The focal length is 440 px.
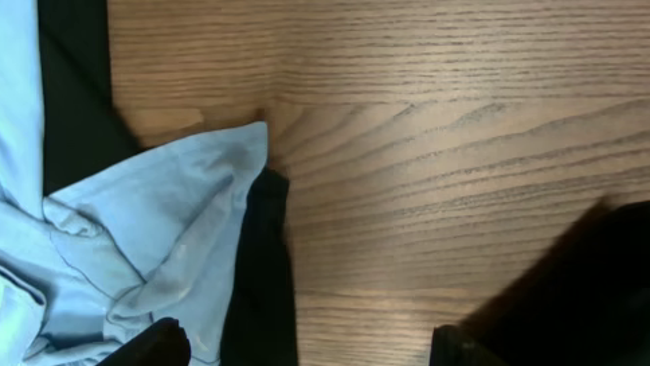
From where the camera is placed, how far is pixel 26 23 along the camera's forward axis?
257 mm

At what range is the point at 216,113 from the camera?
277 millimetres

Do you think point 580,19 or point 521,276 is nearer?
point 580,19

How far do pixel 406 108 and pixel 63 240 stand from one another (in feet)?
0.750

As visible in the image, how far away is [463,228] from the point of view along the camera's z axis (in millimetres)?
280

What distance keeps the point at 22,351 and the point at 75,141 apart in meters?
0.143

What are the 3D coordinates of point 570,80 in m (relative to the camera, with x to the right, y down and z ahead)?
(0.145, -0.061, 0.263)

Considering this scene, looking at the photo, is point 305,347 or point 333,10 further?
point 305,347

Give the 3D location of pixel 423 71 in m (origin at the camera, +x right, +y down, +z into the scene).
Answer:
(0.059, -0.067, 0.267)

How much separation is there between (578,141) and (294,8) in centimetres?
18.9

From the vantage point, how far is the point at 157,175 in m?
0.268

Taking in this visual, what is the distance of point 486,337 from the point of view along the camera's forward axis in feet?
0.946

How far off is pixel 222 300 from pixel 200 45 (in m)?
0.162

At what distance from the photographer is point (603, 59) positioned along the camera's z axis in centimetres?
26.0

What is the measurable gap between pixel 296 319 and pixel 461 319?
0.360 ft

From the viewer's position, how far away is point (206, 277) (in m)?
0.273

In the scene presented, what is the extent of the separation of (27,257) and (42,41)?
13.9 cm

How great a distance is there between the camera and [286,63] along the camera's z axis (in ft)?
0.886

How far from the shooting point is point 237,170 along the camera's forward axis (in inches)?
10.39

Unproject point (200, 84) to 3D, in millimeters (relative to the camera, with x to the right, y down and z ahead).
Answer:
(-79, -63, 275)
